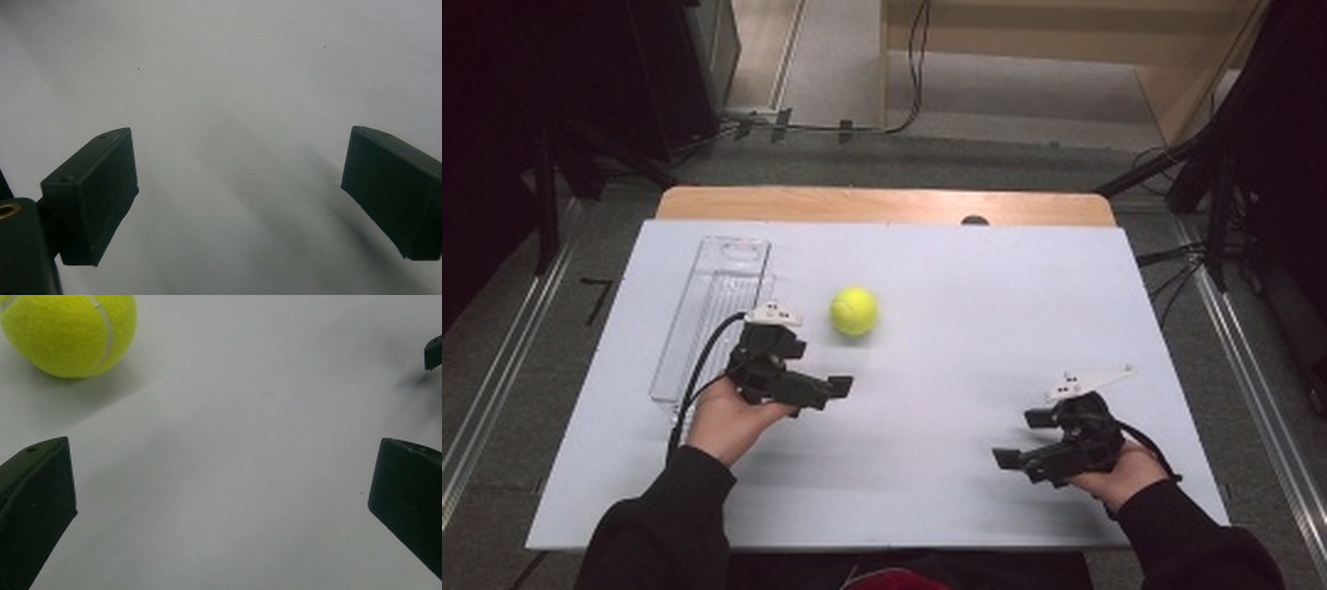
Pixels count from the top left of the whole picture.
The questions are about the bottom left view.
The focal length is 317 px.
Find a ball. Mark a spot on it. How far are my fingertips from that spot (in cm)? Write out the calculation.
Where the fingertips would meet: at (217, 463), depth ≈ 11.2 cm
Ball: at (67, 318), depth ≈ 13.4 cm
Forward = object depth − fingertip depth = 13.4 − 11.2 = 2.2 cm
Right of the fingertips ≈ -6.1 cm
Down from the fingertips ≈ -6.0 cm
Straight-line distance = √(forward² + right² + down²) = √(2.2² + (-6.1)² + (-6.0)²) = 8.8 cm
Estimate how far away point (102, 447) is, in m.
0.170
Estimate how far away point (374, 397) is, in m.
0.252
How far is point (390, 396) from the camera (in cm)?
25.9
